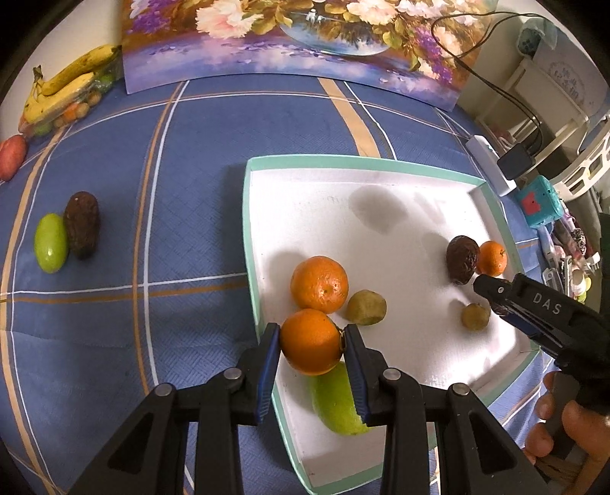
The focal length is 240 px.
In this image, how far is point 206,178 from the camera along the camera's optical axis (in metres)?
0.17

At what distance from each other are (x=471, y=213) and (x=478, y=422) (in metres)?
0.27

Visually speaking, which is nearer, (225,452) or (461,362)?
(225,452)

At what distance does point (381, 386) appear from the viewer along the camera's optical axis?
7.1cm

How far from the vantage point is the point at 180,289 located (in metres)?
0.14

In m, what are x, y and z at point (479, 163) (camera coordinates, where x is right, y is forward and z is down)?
(0.302, 0.302, -0.184)

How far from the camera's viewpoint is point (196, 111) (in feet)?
0.64

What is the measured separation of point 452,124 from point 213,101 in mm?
420

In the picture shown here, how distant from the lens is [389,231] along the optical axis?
19.3 cm

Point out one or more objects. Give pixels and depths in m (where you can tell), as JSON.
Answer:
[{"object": "white tray", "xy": [252, 229]}, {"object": "green fruit", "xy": [336, 400], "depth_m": 0.113}, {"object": "brown avocado", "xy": [82, 225]}, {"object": "flower painting", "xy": [297, 42]}, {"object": "red fruit", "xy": [12, 156]}, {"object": "small olive-brown fruit", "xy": [366, 307], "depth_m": 0.143}]

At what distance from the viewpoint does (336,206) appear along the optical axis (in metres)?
0.19

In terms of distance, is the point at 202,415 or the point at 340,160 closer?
the point at 202,415

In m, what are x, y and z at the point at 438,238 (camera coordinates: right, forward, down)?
(0.129, 0.206, -0.029)

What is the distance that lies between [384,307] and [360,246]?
0.06 meters

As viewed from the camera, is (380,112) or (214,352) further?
(380,112)

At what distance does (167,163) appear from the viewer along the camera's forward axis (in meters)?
0.17

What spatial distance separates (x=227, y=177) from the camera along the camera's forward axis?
0.577ft

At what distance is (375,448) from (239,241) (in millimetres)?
186
